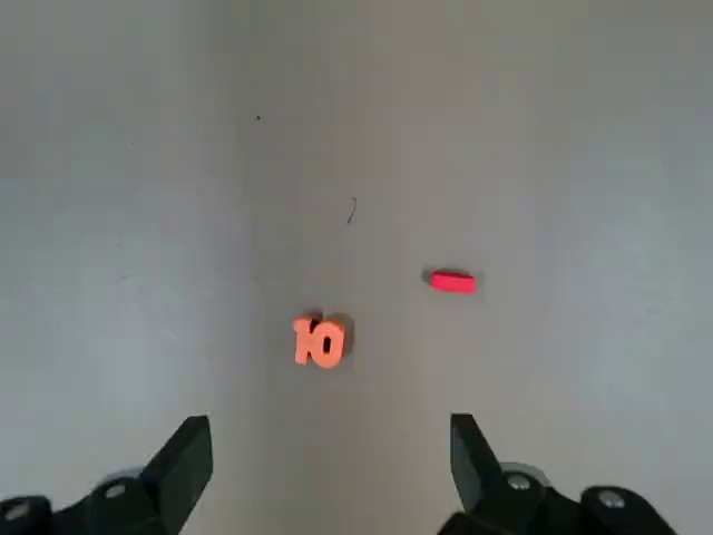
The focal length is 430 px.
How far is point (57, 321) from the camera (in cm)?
37.6
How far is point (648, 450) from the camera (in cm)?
34.4
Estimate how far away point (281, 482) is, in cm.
38.5
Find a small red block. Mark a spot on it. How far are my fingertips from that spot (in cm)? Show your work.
Where the fingertips would meet: at (334, 420), depth ≈ 15.6 cm
Small red block: at (457, 283), depth ≈ 32.3 cm
Ahead = object depth − fingertip depth = 32.3 − 15.6 = 16.7 cm
Right of the fingertips ≈ 8.3 cm
Down from the fingertips ≈ -4.4 cm
Straight-line distance = √(ahead² + right² + down²) = √(16.7² + 8.3² + (-4.4)²) = 19.2 cm
